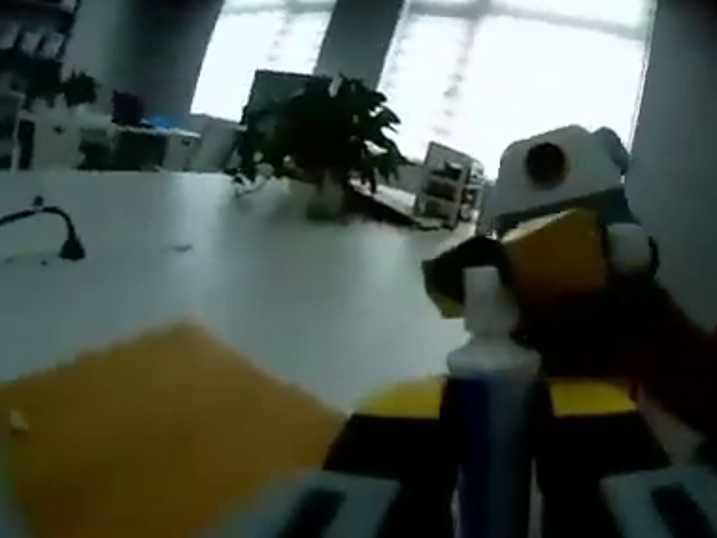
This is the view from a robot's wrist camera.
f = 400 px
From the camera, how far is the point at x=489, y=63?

2404 mm

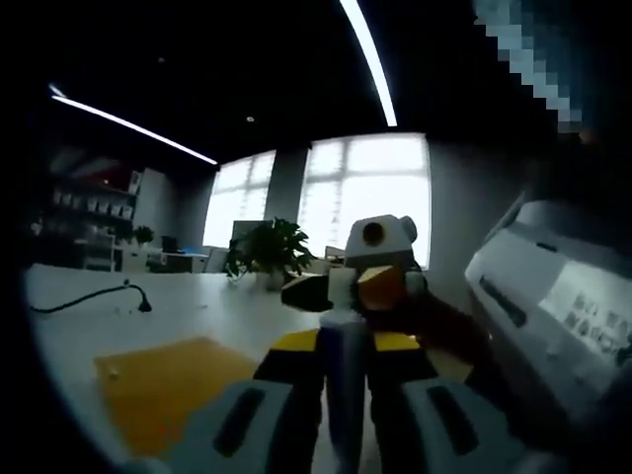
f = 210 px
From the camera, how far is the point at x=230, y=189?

3879 mm

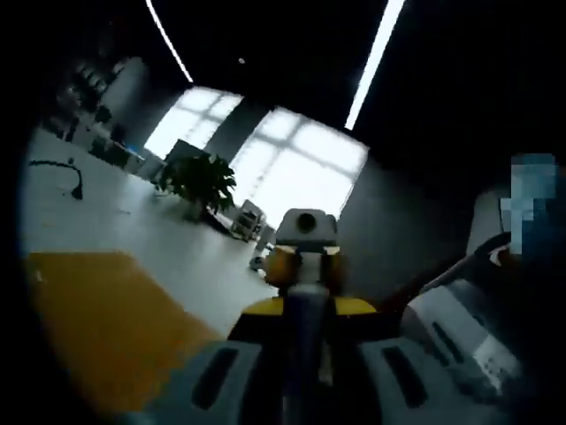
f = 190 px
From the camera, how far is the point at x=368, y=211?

2636 mm

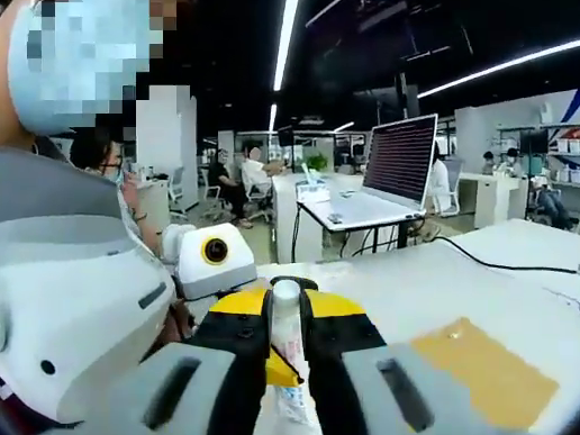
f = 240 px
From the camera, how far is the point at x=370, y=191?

798 mm

